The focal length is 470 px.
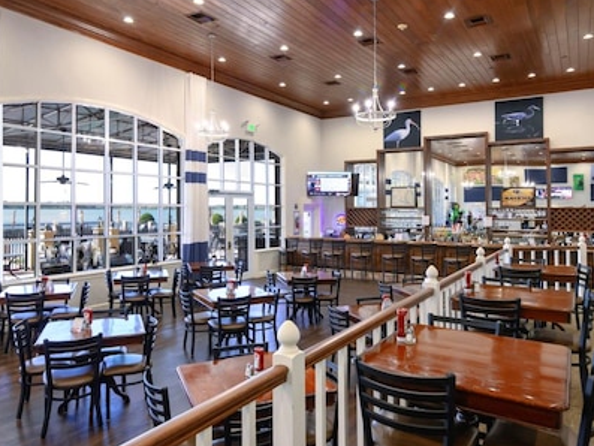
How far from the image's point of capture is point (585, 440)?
196cm

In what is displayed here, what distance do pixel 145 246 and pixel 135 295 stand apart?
2.29 m

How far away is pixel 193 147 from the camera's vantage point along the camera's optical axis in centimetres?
1010

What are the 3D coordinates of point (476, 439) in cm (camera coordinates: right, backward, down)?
(89, -224, 107)

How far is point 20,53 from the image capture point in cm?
720

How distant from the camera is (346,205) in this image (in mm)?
13939

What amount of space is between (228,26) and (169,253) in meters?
4.71

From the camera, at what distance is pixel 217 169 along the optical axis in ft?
37.7

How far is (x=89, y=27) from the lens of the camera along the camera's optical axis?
7.96m

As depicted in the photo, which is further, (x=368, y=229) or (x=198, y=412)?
(x=368, y=229)

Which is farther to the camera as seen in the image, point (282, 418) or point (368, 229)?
point (368, 229)

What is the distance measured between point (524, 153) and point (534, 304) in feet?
32.4

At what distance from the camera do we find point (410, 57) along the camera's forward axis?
30.7 feet

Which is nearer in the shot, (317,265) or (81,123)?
(81,123)

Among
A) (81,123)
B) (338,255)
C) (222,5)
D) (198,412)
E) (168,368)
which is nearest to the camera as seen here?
(198,412)

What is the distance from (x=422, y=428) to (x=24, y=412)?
3628mm

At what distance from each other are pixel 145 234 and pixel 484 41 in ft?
24.2

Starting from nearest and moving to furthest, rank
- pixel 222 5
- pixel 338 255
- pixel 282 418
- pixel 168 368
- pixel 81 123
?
pixel 282 418
pixel 168 368
pixel 222 5
pixel 81 123
pixel 338 255

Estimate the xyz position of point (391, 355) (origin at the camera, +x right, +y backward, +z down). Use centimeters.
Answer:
(53, -260, 75)

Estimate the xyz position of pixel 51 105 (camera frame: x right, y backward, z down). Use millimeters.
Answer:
(-4039, -7908, -1924)

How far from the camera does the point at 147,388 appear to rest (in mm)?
2640

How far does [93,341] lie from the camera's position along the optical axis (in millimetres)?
3713

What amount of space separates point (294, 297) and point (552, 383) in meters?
4.87
